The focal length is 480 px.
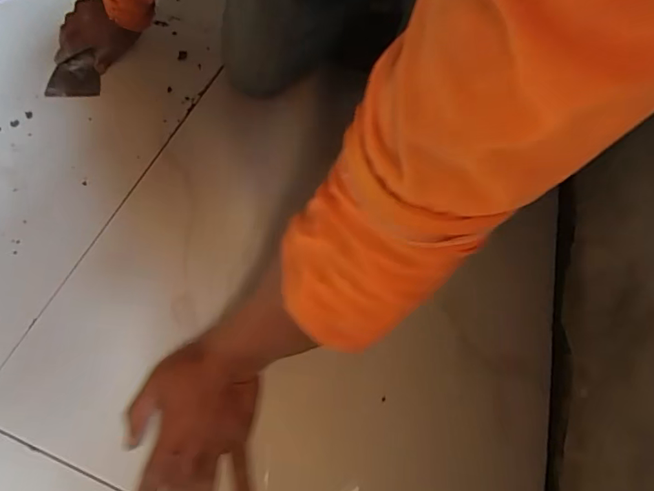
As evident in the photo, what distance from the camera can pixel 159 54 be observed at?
0.685m

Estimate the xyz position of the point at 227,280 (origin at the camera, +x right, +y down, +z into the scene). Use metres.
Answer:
(-0.108, 0.036, 0.503)

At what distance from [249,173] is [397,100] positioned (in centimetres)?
40.2

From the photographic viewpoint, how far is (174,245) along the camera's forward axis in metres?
0.512

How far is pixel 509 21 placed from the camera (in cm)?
15.1

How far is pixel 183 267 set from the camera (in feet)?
1.627

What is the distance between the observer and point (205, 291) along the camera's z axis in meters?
0.490

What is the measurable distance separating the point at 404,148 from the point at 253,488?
0.329m

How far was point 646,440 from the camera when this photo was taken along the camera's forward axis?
337mm

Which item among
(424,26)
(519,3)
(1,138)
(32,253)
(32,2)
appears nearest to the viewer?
(519,3)

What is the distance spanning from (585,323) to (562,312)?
56mm

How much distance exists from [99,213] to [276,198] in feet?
0.674

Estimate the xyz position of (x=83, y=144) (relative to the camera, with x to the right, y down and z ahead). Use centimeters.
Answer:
(-31.1, -12.8, 56.7)

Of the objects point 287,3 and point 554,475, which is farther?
point 287,3

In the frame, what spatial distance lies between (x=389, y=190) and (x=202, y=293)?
324 mm

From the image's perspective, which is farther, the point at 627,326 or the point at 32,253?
the point at 32,253

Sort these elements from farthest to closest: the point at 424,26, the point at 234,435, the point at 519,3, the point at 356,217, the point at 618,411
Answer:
the point at 234,435 > the point at 618,411 > the point at 356,217 > the point at 424,26 > the point at 519,3

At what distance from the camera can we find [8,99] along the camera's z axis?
0.600 metres

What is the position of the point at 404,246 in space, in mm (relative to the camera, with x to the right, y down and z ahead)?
(35, 0, 232)

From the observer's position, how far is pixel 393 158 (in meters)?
0.205

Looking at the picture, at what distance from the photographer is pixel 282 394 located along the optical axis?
0.443 meters

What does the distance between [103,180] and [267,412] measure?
0.330m

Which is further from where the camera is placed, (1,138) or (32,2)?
(32,2)
